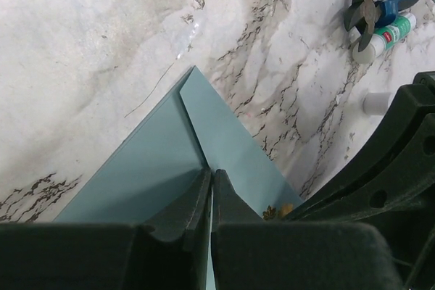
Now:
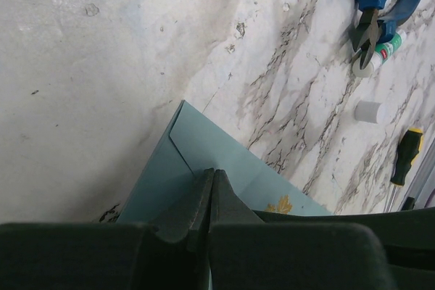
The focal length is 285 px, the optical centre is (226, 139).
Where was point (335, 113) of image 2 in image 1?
[336, 103]
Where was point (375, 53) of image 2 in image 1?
[375, 34]
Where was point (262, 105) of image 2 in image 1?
[234, 83]
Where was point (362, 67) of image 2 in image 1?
[360, 50]
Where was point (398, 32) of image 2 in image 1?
[405, 15]
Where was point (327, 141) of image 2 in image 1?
[329, 134]
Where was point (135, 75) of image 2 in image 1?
[71, 35]
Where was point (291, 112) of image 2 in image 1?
[275, 95]
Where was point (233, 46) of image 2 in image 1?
[191, 17]
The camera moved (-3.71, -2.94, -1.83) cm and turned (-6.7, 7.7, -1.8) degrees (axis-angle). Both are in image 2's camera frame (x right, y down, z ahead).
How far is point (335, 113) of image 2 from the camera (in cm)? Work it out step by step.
Match in image 1: (336, 103)
Lens distortion: small
Corrected for the turn = (336, 103) rotated by (6.7, -7.7, 1.8) degrees = (297, 74)
Shift in y = 74 − 113 = -39 px
Pixels from centre = 74 − 139 = -65 px
Depth = (focal length × move down − pixels from centre × move ahead) / shift = (285 × (-2.94) − (-65) × (-1.83)) / (-39) = (-837.9 − 118.95) / (-39) = -956.85 / (-39) = 24.5 cm
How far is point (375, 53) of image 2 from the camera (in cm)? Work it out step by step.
Match in image 1: (375, 34)
Lens distortion: small
Corrected for the turn = (375, 34) rotated by (6.7, -7.7, 1.8) degrees = (339, 6)
Shift in y = 6 − 53 = -47 px
Pixels from centre = 6 − 139 = -133 px
Depth = (focal length × move down − pixels from centre × move ahead) / shift = (285 × (-2.94) − (-133) × (-1.83)) / (-47) = (-837.9 − 243.39) / (-47) = -1081.29 / (-47) = 23.0 cm
